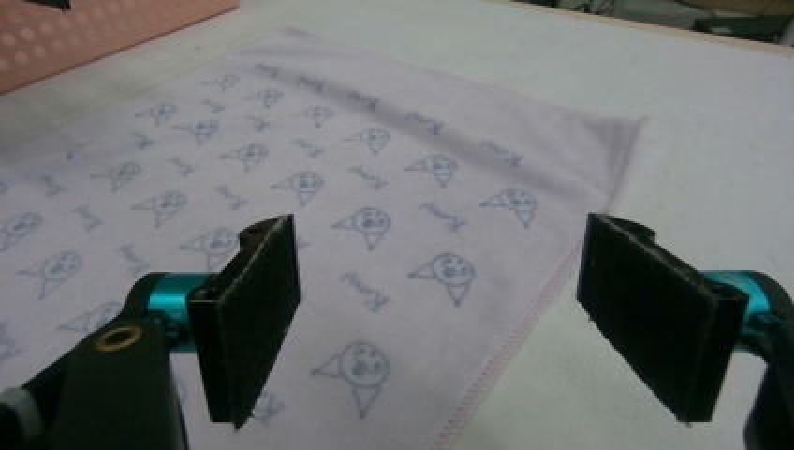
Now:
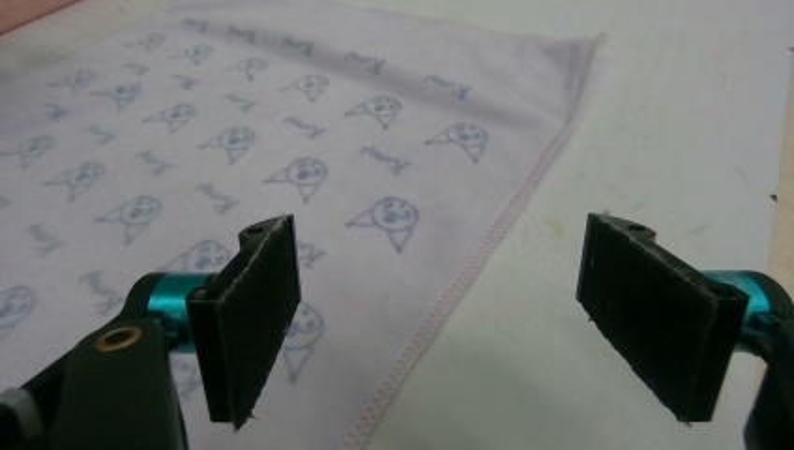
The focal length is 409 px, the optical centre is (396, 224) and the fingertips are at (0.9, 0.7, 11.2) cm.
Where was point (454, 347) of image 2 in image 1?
[508, 401]
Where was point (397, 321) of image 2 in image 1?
[457, 370]
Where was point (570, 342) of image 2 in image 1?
[613, 405]
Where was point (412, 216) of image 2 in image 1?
[469, 273]
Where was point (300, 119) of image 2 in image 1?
[364, 169]
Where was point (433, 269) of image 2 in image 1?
[489, 324]
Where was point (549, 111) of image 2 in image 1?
[594, 185]
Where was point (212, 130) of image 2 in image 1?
[283, 172]
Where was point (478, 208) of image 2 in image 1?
[529, 271]
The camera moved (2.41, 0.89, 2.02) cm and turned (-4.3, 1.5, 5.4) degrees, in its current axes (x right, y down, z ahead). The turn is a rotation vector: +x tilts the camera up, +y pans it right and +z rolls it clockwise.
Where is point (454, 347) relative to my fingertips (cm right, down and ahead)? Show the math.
Match in image 1: (508, 401)
Lens distortion: small
With the camera's turn undone = (508, 401) rotated by (4.3, -1.5, -5.4) degrees = (508, 354)
Parallax in x = 508 - 454 = 54 px
Pixels from centre = 508 - 396 = 112 px
Depth = (focal length · move right - pixels from centre · move ahead) / parallax = (409 · 2.41 - 112 · 2.02) / 54 = (985.69 - 226.24) / 54 = 759.45 / 54 = 14.1 cm
Right of the camera = (x - centre x) · depth / focal length = (454 - 396) · 14.1 / 409 = 2.0 cm
Down from the camera = (y - centre y) · depth / focal length = (347 - 224) · 14.1 / 409 = 4.2 cm
From the fingertips = (right, down, depth) - fingertips = (2.0, 4.2, 14.1) - (0.9, 0.7, 11.2) = (1.1, 3.5, 2.9) cm
Between the fingers? no
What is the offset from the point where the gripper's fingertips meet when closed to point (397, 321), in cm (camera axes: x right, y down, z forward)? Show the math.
Match in image 1: (457, 370)
Lens distortion: small
With the camera's turn undone = (457, 370) rotated by (4.3, -1.5, -5.4) degrees = (457, 330)
Parallax in x = 457 - 397 = 60 px
Pixels from centre = 457 - 396 = 61 px
Depth = (focal length · move right - pixels from centre · move ahead) / parallax = (409 · 2.41 - 61 · 2.02) / 60 = (985.69 - 123.22) / 60 = 862.47 / 60 = 14.4 cm
Right of the camera = (x - centre x) · depth / focal length = (397 - 396) · 14.4 / 409 = 0.0 cm
Down from the camera = (y - centre y) · depth / focal length = (321 - 224) · 14.4 / 409 = 3.4 cm
From the fingertips = (right, down, depth) - fingertips = (0.0, 3.4, 14.4) - (0.9, 0.7, 11.2) = (-0.9, 2.7, 3.2) cm
Between the fingers? no
